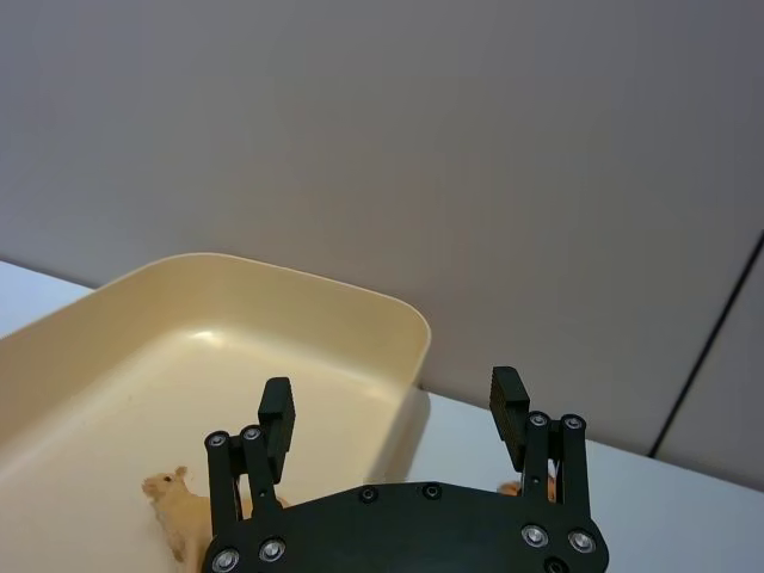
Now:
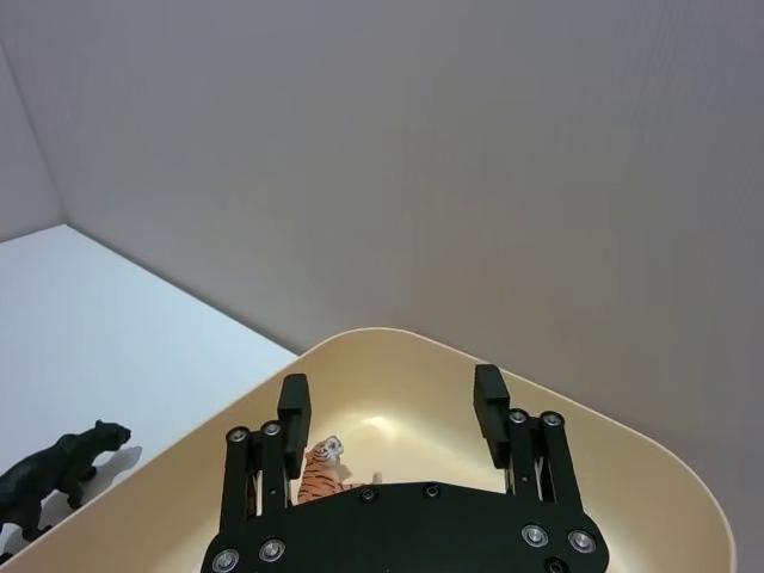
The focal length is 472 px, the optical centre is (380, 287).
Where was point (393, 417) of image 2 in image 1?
[222, 330]
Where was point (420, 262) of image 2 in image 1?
[227, 192]
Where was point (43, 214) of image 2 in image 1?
out of view
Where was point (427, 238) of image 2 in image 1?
[230, 171]
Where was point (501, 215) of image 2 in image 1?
[278, 146]
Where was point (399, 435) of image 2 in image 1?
[226, 343]
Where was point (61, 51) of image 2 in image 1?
out of view
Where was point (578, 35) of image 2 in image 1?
[305, 17]
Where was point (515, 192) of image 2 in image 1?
[284, 128]
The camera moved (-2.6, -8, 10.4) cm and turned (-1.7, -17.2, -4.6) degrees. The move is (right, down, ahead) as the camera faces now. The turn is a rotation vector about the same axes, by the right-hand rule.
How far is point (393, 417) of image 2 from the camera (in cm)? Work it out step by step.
In image 1: (222, 330)
Lens distortion: small
Without the rotation = (222, 330) rotated by (1.7, 17.2, 4.6) degrees = (367, 307)
Shift in y = 307 - 417 = -110 px
Pixels from centre = 307 - 287 = 20 px
Depth = (focal length · move down - pixels from centre · move ahead) / shift = (472 · (-8) - 20 · 10.4) / (-110) = (-3776 - 208) / (-110) = -3984 / (-110) = 36.2 cm
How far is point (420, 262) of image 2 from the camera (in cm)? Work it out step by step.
In image 1: (227, 192)
Lens distortion: small
Without the rotation = (227, 192) rotated by (1.7, 17.2, 4.6) degrees = (381, 176)
Shift in y = 176 - 262 = -86 px
Pixels from centre = 176 - 287 = -111 px
Depth = (focal length · move down - pixels from centre · move ahead) / shift = (472 · (-8) - (-111) · 10.4) / (-86) = (-3776 - (-1154.4)) / (-86) = -2621.6 / (-86) = 30.5 cm
